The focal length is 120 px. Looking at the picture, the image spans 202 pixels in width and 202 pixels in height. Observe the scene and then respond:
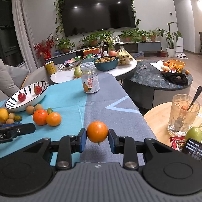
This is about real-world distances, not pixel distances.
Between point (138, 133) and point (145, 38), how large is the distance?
9.162 feet

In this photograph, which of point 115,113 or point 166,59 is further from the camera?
point 166,59

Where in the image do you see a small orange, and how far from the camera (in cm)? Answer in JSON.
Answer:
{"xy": [97, 132], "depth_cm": 13.6}

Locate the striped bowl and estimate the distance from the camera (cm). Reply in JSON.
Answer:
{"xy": [18, 107], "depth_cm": 27.1}

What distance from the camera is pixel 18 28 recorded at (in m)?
1.521

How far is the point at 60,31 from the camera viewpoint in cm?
209.6

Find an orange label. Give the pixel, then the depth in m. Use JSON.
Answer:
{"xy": [89, 80], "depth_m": 0.315}

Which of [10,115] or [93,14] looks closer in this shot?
[10,115]

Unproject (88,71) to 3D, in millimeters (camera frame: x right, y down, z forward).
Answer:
(-33, -81, 307)

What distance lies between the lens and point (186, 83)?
666mm

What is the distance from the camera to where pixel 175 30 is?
2.391 m

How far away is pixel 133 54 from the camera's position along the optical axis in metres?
2.451

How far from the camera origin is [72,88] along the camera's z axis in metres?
0.392

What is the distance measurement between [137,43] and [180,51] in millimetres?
1433

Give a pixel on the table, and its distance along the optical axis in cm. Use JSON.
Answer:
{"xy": [111, 108], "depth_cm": 26.6}

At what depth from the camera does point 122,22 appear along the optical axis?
86.52 inches

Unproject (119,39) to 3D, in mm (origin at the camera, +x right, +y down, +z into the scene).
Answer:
(456, -1450, 2414)

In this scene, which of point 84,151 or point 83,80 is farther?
point 83,80

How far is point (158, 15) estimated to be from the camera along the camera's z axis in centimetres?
216.3

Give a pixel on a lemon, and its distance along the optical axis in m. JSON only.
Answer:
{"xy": [2, 115], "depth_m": 0.256}

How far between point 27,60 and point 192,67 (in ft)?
11.541

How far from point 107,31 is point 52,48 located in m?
1.288
